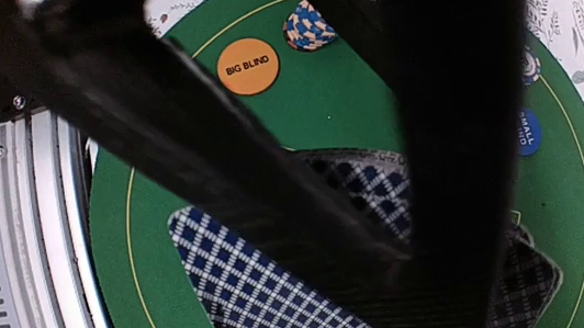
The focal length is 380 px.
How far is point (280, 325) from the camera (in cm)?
6.0
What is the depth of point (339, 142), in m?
0.286
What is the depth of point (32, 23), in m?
0.029
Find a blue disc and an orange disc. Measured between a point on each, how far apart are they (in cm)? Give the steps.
Blue disc: at (531, 144), depth ≈ 31.9 cm
Orange disc: at (248, 64), depth ≈ 28.5 cm
Gap in the image plane ≈ 25.7 cm
Depth gap = 31.9 - 28.5 = 3.4 cm
Straight-line distance = √(gap in the image plane² + depth gap²) = √(25.7² + 3.4²) = 25.9 cm
